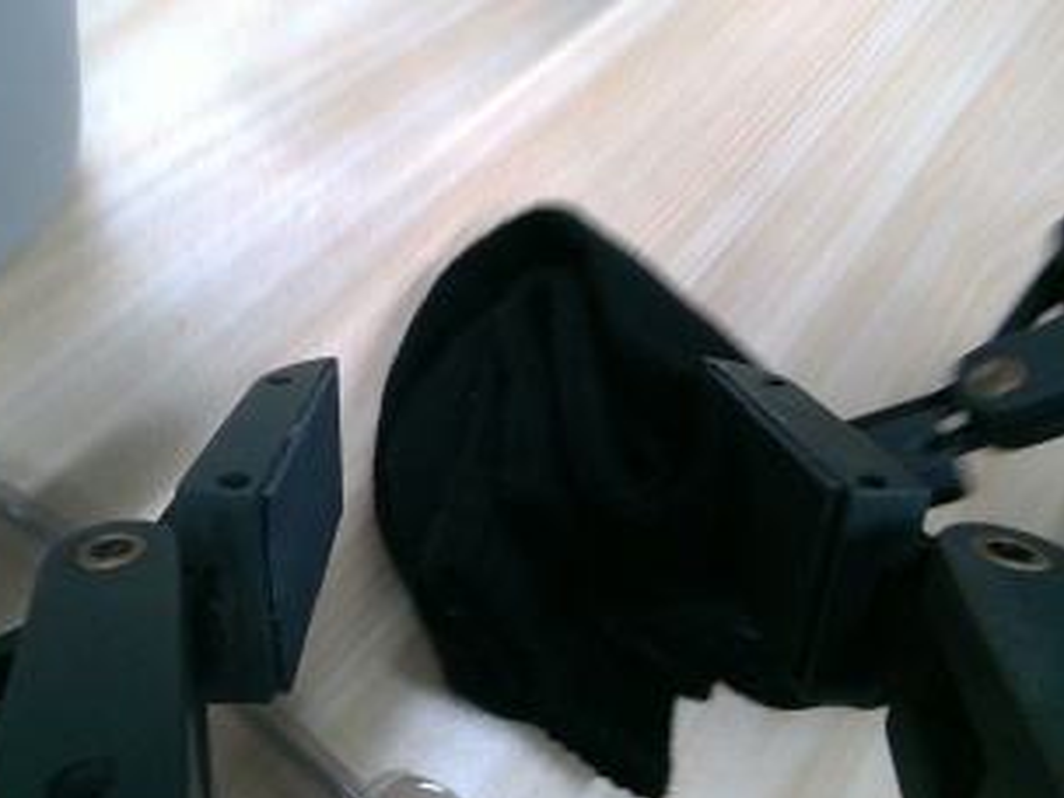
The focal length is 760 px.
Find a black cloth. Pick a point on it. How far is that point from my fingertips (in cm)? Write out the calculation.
Where the fingertips would meet: pixel (533, 470), depth ≈ 11.4 cm
Black cloth: pixel (547, 435), depth ≈ 12.4 cm
Ahead = object depth − fingertip depth = 12.4 − 11.4 = 1.0 cm
Right of the fingertips ≈ 0.3 cm
Down from the fingertips ≈ -0.5 cm
Distance = √(ahead² + right² + down²) = √(1.0² + 0.3² + (-0.5)²) = 1.2 cm
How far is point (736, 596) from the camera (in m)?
0.100
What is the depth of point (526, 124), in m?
0.171
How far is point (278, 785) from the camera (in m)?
0.118
